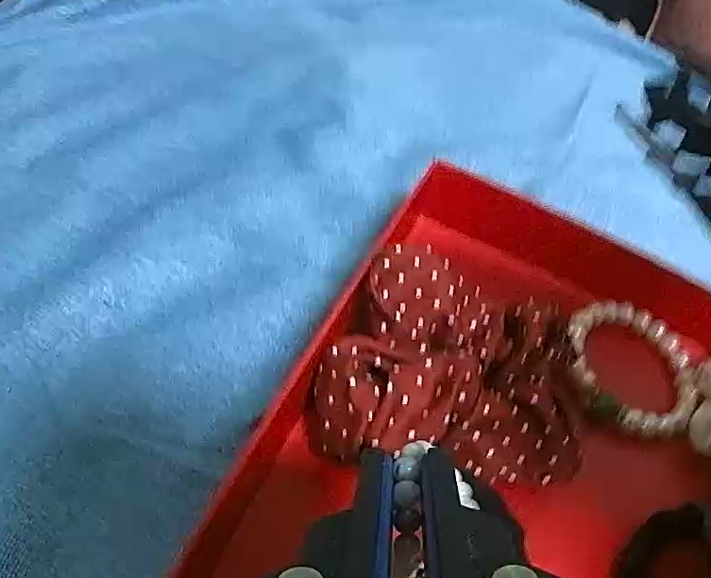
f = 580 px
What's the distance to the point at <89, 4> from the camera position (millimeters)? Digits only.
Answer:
355
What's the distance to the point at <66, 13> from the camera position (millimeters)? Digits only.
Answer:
348
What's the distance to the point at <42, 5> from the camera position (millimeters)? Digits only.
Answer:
390
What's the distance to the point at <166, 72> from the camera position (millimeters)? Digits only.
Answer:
324
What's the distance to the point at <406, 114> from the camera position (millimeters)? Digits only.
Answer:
330
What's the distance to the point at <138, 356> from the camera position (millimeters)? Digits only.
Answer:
198
